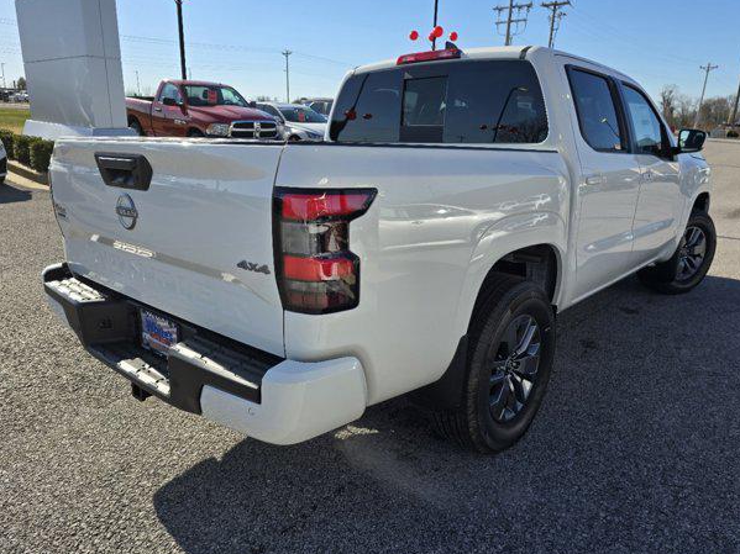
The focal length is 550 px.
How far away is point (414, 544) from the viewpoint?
2.14 m

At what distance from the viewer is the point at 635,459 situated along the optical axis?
106 inches

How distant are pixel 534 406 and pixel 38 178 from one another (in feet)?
37.8

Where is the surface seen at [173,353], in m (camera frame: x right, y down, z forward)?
(-0.72, 0.28, 2.03)

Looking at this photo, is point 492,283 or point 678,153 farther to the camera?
point 678,153

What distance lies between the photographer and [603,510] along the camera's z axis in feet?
7.69

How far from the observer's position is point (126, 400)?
3.12 metres

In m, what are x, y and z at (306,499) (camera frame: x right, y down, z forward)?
(-0.27, 0.95, 2.38)

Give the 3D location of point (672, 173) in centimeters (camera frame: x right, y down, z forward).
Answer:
(239, -82, 435)

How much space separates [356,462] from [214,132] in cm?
1017

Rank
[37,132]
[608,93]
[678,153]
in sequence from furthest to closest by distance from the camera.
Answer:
[37,132], [678,153], [608,93]

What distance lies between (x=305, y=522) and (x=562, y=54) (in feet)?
9.31

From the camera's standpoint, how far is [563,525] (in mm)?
2256

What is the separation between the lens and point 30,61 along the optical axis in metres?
13.1

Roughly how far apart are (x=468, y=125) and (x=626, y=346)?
209 cm

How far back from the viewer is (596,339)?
4.19m

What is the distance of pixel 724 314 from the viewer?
15.9ft

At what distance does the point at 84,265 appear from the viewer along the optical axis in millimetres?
2786

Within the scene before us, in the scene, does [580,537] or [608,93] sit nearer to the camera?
[580,537]

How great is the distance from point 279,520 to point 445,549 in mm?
669

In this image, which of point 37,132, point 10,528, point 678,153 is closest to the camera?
point 10,528

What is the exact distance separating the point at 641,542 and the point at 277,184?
1946mm
